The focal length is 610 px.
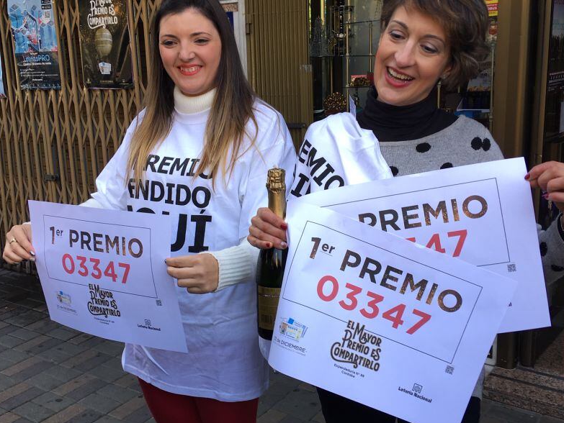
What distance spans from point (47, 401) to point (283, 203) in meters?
2.66

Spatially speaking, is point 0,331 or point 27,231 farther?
point 0,331

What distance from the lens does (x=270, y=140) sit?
1.90m

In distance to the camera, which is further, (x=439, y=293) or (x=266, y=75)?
(x=266, y=75)

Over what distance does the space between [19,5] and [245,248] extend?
445cm

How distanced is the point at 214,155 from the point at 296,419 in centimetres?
198

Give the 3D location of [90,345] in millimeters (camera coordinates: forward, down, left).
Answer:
(4338, 950, 1355)

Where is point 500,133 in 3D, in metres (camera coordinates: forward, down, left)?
(3.20, -0.41, -1.14)

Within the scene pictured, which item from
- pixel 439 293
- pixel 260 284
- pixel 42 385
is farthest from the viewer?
pixel 42 385

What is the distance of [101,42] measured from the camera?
4796 millimetres

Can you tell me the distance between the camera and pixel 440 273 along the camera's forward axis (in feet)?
4.45

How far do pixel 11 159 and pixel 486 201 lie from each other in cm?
525

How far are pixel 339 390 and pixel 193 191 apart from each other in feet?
2.50

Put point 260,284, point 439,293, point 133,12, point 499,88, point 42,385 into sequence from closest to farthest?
point 439,293 → point 260,284 → point 499,88 → point 42,385 → point 133,12

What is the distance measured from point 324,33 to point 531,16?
1.36 m

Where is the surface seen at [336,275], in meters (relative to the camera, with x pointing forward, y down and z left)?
(1.45, 0.15, -0.13)

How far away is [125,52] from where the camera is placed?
4691 mm

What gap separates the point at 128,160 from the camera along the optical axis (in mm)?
2015

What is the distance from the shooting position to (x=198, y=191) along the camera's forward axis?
1.87 meters

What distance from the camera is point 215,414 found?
2.01 metres

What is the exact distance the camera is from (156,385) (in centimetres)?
203

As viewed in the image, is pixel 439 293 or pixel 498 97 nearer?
pixel 439 293

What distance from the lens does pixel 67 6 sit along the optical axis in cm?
493
